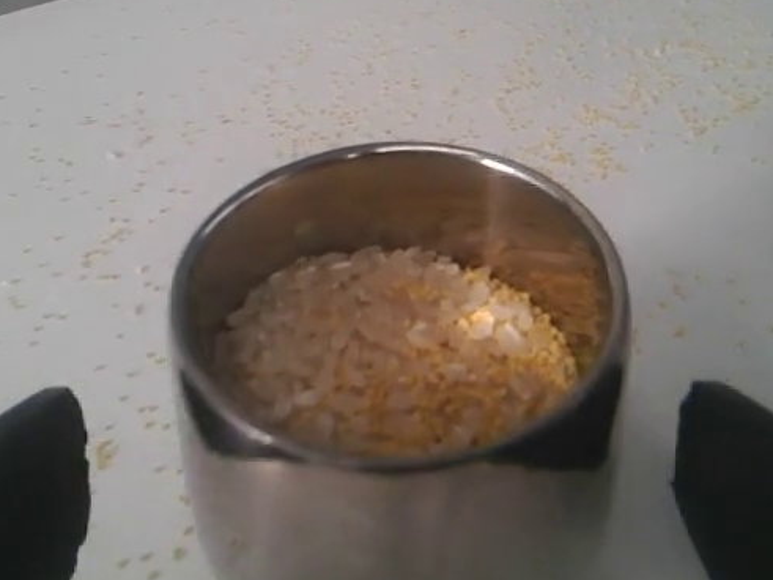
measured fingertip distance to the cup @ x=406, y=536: 22 millimeters
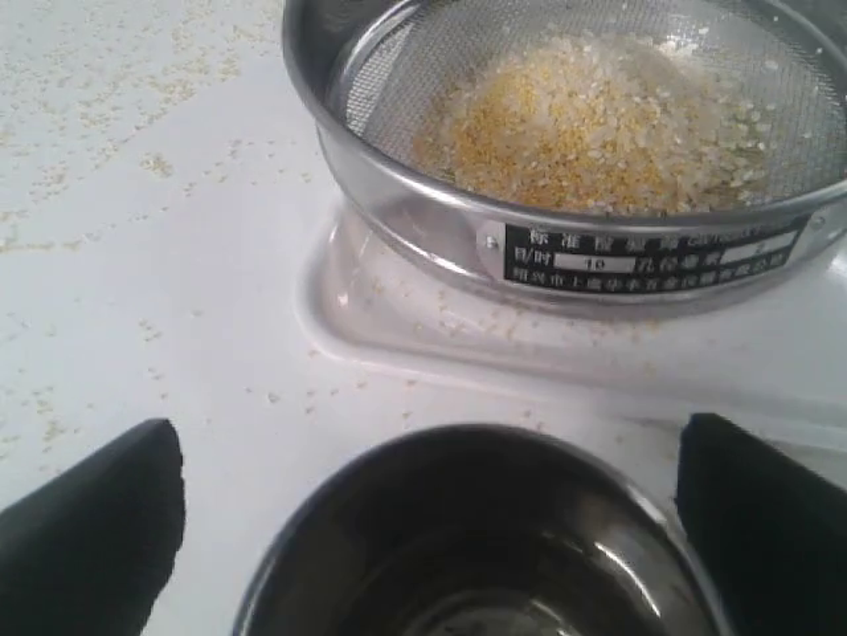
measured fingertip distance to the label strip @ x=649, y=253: 83 millimeters
